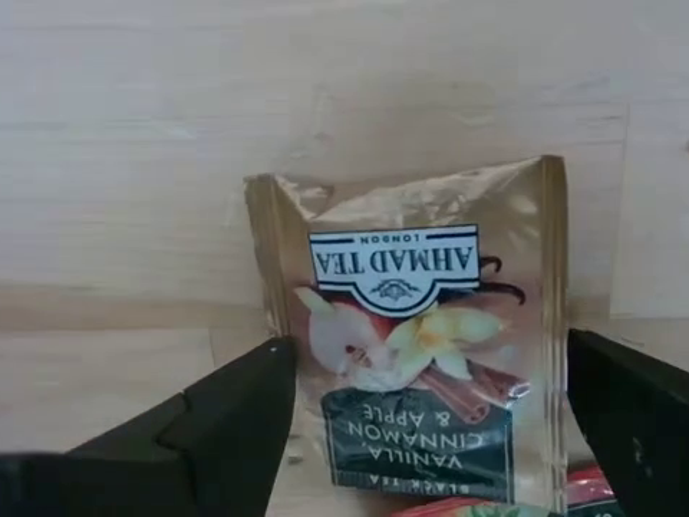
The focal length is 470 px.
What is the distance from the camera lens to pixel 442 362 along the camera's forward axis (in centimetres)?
8.7

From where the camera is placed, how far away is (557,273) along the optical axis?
7.9cm

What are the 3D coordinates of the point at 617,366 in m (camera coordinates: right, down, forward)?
(0.050, 0.020, 0.080)

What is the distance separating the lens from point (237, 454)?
7.5 centimetres

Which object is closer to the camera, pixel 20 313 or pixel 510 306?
pixel 510 306

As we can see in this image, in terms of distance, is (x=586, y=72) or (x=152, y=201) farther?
(x=152, y=201)

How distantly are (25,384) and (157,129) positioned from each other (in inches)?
2.80

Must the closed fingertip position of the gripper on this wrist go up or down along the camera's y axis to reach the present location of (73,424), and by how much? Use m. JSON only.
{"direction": "down", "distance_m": 0.020}

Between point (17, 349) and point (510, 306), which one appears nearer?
point (510, 306)

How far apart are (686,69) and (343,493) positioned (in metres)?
0.109

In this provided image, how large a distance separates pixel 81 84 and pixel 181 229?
0.032 metres

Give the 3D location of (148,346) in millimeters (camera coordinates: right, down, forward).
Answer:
(-43, 20, 106)

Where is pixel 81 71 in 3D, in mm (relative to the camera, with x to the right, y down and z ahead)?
(-49, -35, 90)

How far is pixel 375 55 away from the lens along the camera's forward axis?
8.0 centimetres

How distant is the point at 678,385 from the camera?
0.226ft

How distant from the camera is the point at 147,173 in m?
0.094

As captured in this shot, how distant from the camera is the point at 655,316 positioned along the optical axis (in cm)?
8.4

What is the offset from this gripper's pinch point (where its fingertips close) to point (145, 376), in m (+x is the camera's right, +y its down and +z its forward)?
(-0.064, 0.007, 0.000)

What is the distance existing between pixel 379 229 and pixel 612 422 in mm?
57

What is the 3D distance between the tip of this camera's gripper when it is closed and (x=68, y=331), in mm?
81

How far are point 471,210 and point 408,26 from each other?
33mm

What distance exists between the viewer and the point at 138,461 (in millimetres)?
53

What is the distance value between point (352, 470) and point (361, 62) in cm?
8.1

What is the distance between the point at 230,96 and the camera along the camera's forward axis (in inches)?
3.41

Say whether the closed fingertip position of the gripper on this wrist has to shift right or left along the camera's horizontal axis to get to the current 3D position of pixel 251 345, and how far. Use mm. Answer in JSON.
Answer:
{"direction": "left", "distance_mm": 39}
